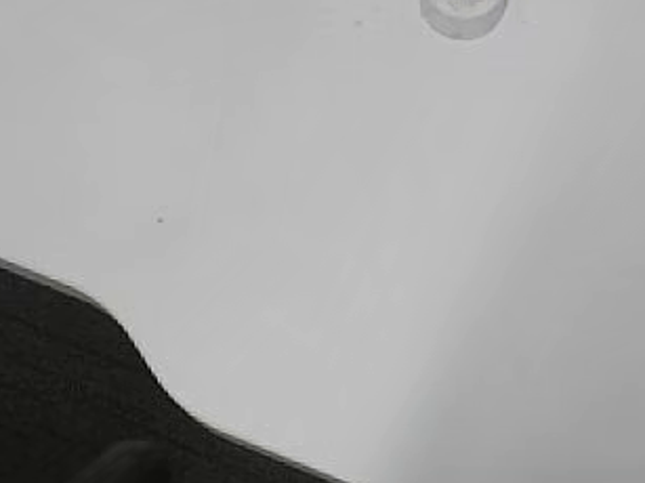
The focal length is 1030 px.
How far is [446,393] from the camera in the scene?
312 millimetres

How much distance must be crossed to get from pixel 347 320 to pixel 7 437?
0.784 meters

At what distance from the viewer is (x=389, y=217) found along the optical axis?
33.5cm

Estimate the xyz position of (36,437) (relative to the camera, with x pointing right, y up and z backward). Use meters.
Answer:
(-0.272, -0.190, -1.023)

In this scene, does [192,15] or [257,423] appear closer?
[257,423]

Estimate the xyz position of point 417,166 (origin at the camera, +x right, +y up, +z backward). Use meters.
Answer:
(0.031, 0.025, -0.340)

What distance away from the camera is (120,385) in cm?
103.4

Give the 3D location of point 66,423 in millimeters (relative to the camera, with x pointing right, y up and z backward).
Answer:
(-245, -176, -1026)

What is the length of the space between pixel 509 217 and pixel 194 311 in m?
0.105

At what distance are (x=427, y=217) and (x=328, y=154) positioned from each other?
0.129ft

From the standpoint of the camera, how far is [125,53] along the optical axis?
36.5 cm

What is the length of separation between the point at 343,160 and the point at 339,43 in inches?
1.73

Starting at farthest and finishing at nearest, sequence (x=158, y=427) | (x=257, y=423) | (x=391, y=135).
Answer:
(x=158, y=427)
(x=391, y=135)
(x=257, y=423)

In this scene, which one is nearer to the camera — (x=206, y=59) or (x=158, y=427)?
(x=206, y=59)

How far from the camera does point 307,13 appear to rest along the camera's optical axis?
14.34 inches

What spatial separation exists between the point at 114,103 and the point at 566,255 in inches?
6.22

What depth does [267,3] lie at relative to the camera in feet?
1.204

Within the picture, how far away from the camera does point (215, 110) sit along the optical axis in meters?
0.354

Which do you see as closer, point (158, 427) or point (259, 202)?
point (259, 202)

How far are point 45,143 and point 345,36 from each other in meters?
0.106

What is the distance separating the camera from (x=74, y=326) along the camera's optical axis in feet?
3.477

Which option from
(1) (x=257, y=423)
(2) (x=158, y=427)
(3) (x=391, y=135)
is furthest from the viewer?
(2) (x=158, y=427)

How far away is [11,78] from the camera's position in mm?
365
